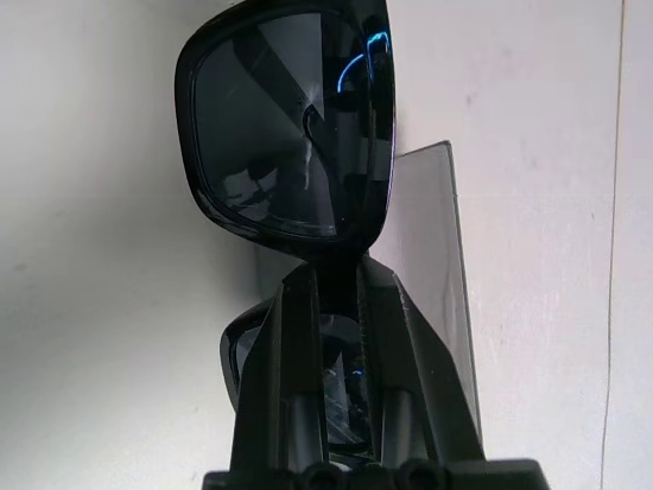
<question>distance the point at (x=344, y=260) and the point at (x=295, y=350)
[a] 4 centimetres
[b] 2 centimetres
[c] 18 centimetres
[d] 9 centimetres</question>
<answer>a</answer>
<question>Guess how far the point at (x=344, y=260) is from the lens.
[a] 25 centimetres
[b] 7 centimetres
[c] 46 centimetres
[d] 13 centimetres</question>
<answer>d</answer>
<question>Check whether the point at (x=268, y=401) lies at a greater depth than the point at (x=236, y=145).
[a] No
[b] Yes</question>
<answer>a</answer>
